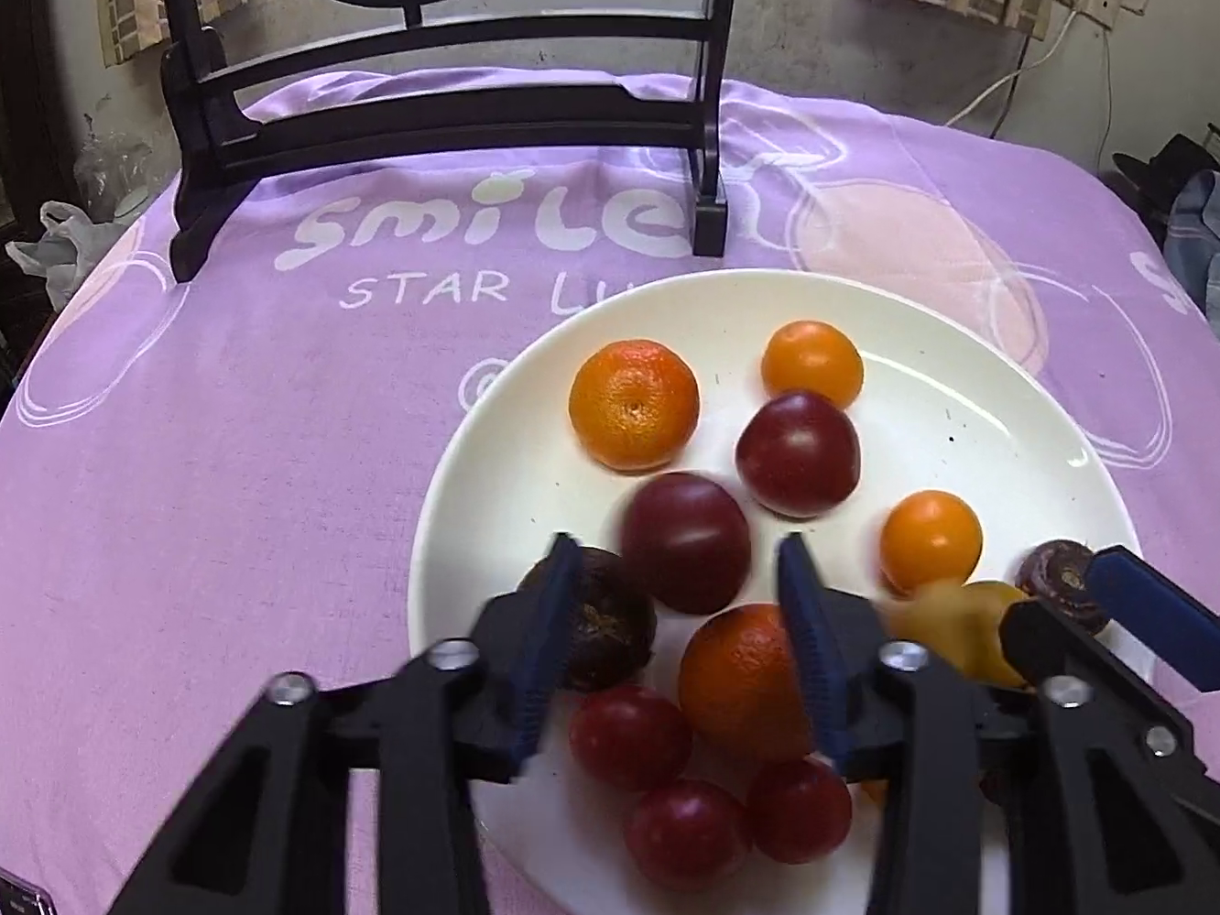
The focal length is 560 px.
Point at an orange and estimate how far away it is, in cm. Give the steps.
Position in the image: (631, 400)
Opposite edges: (634, 340), (634, 472)
Span in pixels = 472 - 340 = 132 px
Actual span ≈ 4.3 cm
Distance = focal length · actual span / span in pixels = 560 · 4.3 / 132 = 18.2 cm
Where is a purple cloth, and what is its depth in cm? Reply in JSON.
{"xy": [209, 466], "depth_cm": 17.6}
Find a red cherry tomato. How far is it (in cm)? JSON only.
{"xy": [631, 739], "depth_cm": 11.7}
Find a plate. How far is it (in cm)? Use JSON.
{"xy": [947, 413], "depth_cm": 22.4}
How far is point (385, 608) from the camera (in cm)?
16.0
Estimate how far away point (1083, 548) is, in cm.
16.7
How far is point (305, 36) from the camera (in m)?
0.660
